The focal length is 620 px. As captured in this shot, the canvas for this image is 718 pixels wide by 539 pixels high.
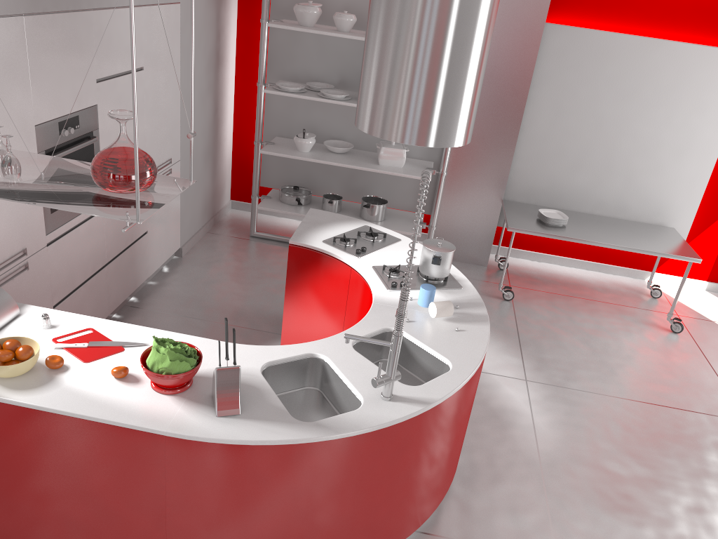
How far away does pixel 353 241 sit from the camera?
153 inches

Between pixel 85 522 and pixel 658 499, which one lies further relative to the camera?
pixel 658 499

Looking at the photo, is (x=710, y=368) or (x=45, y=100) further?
(x=710, y=368)

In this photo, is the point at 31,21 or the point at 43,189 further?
the point at 31,21

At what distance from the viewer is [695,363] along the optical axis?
4824 mm

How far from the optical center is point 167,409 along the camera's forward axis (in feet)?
7.50

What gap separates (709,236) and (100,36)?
18.0ft

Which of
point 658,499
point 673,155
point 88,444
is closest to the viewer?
point 88,444

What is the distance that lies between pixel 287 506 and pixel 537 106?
4.21 metres

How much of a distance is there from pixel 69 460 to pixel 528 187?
4516mm

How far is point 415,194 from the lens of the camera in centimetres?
586

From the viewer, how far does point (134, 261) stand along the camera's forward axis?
14.7ft

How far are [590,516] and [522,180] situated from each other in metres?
3.21

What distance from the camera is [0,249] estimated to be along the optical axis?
2.99 m

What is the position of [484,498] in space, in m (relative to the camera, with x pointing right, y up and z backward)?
(0.66, -1.21, -3.28)

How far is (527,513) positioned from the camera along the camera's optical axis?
323 cm

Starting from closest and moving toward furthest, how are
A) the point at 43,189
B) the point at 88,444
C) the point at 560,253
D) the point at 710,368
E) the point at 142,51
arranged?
1. the point at 43,189
2. the point at 88,444
3. the point at 142,51
4. the point at 710,368
5. the point at 560,253

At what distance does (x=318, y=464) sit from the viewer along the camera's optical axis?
231 centimetres

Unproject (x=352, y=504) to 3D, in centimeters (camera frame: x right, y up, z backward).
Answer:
(-3, -94, -249)

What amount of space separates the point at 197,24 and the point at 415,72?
8.51ft

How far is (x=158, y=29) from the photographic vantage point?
4220 millimetres

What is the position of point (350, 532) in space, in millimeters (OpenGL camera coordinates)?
(-33, -1084, -2567)

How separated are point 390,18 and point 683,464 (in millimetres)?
3069
